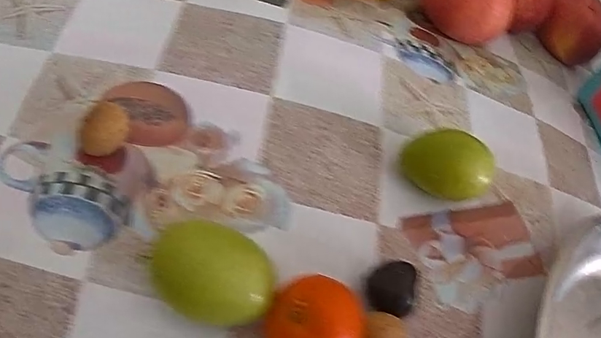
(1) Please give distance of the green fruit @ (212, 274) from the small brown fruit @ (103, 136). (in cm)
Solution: 8.7 cm.
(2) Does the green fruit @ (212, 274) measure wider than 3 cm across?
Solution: Yes.
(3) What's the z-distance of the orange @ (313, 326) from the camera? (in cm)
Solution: 16.3 cm.
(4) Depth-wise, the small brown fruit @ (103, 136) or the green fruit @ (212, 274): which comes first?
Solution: The green fruit.
